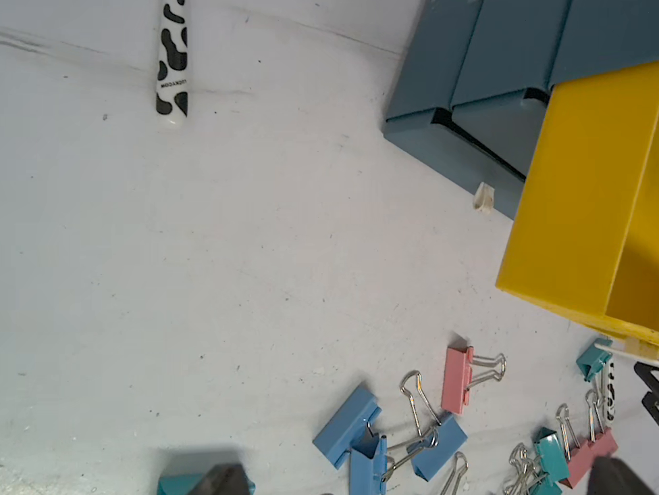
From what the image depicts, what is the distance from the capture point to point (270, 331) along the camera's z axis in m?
0.32

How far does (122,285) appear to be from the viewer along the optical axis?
0.28 metres

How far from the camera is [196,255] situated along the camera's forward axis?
295mm

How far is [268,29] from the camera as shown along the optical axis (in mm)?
300

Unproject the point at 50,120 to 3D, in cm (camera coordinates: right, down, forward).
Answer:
(-13.8, -6.1, 25.5)

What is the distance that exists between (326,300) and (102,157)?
16.3 centimetres

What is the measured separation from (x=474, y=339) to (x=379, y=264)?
0.432 feet

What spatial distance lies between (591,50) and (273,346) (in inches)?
10.01

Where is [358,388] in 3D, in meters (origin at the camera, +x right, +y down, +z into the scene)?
(0.025, 0.100, 0.354)

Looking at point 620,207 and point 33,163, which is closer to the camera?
point 620,207

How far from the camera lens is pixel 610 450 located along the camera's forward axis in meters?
0.53

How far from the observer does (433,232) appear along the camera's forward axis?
38.3cm

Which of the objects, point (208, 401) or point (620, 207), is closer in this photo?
point (620, 207)

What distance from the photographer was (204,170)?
0.29 m

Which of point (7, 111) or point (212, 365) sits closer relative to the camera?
point (7, 111)

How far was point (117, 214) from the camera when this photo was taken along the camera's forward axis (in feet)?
0.90

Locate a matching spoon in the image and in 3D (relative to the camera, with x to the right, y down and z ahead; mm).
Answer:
[176, 24], at (-83, -117, 266)

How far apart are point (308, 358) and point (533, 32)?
0.25 meters
